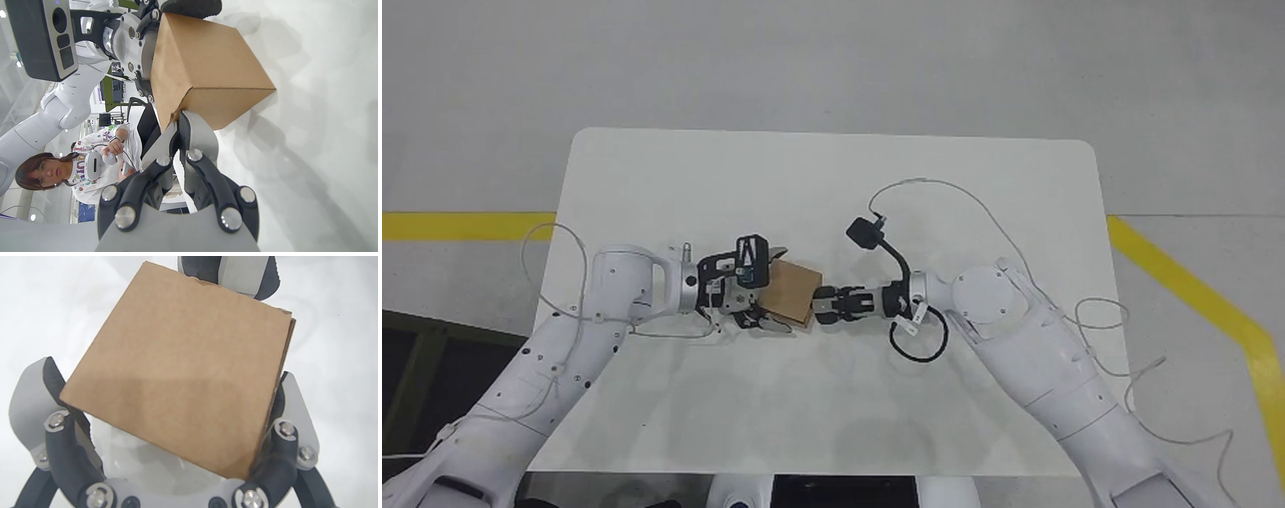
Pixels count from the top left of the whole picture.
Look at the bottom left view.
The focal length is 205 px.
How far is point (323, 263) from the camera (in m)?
0.221
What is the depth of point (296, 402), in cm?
9.6
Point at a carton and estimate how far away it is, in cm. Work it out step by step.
Position in the image: (180, 373)
Endpoints: (99, 330), (272, 400)
Size in the image = sqrt((272 - 99)^2 + (400 - 330)^2) = 187 px
Real size ≈ 8.2 cm
Distance from the camera = focal length * real size / size in the image = 205 * 8.2 / 187 = 9.0 cm
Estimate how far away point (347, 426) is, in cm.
15.8
